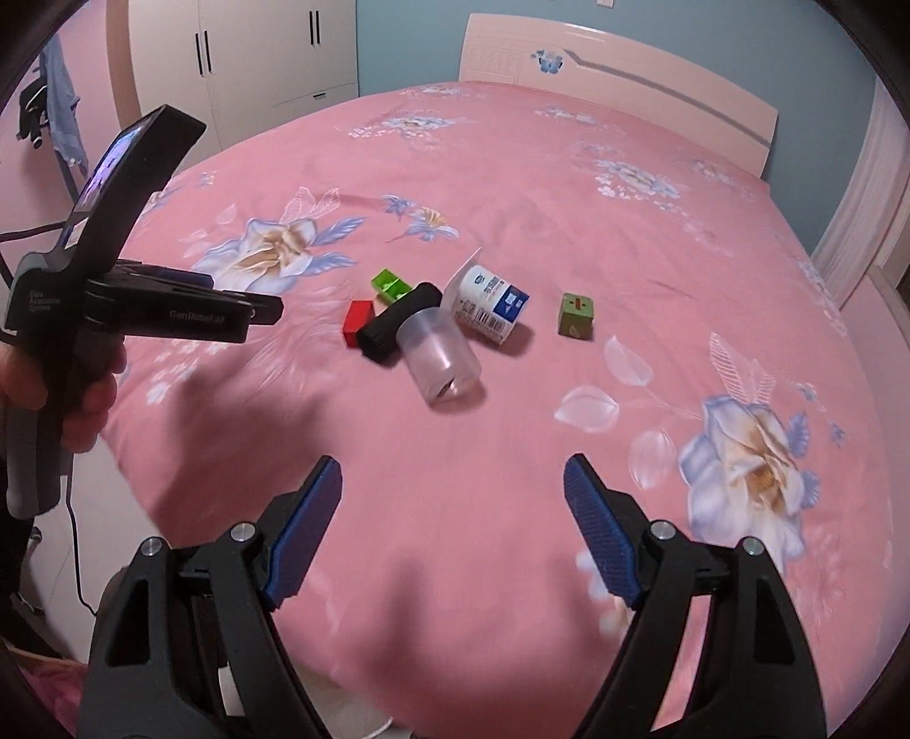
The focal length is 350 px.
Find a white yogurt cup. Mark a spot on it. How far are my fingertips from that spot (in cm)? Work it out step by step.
Where the fingertips would meet: at (454, 468), depth: about 12.9 cm
White yogurt cup: at (488, 303), depth: about 27.7 cm
Forward = object depth - fingertip depth = 27.7 - 12.9 = 14.8 cm
Right of the fingertips: about 2.9 cm
Down from the fingertips: about -9.2 cm
Distance = sqrt(forward^2 + right^2 + down^2) = sqrt(14.8^2 + 2.9^2 + (-9.2)^2) = 17.7 cm
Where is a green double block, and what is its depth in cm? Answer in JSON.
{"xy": [390, 285], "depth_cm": 32.2}
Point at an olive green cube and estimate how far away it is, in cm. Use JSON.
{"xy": [575, 316], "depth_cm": 30.0}
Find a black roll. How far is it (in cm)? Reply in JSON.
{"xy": [397, 324], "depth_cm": 27.8}
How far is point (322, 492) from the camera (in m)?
0.097
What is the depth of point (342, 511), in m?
0.191
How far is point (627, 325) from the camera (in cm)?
32.7
